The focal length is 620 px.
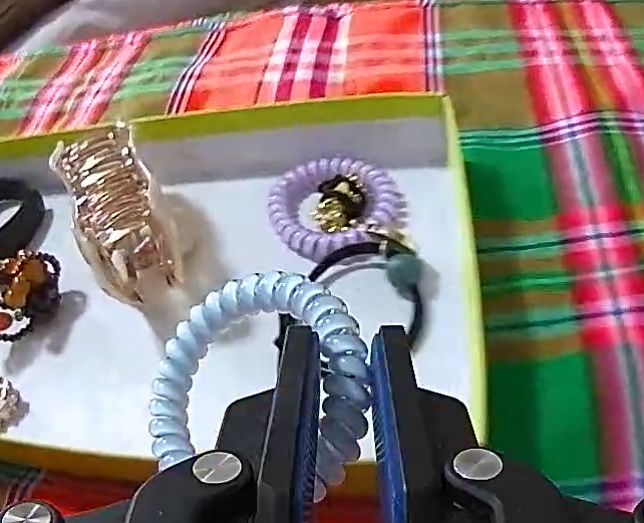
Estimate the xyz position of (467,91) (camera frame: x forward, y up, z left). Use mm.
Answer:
(287, 82, -71)

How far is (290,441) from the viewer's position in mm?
85

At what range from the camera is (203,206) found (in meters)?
0.263

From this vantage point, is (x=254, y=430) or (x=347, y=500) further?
(x=347, y=500)

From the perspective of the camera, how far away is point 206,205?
10.33 inches

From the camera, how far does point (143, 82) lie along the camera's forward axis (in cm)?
33.6

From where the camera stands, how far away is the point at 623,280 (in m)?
0.200

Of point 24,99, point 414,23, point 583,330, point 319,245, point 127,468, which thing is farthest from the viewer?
point 24,99

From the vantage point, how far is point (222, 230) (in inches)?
9.92

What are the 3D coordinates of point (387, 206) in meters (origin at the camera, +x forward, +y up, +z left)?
(0.235, 0.021, -0.025)

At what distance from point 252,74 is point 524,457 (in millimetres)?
237

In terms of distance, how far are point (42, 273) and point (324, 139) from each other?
0.420 ft

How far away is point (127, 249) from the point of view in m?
0.197

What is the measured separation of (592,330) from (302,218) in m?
0.120

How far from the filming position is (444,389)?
0.621 feet

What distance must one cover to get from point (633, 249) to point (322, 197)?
0.122 m

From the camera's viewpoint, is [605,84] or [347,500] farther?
[605,84]

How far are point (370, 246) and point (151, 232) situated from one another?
7.7cm

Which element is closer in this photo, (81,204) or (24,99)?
(81,204)

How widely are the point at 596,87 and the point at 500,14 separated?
3.44 inches

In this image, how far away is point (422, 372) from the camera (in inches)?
7.68

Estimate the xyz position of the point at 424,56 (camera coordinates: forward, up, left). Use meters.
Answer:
(0.309, 0.107, -0.054)

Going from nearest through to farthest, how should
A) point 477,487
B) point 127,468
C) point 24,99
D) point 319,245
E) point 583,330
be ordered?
point 477,487
point 127,468
point 583,330
point 319,245
point 24,99
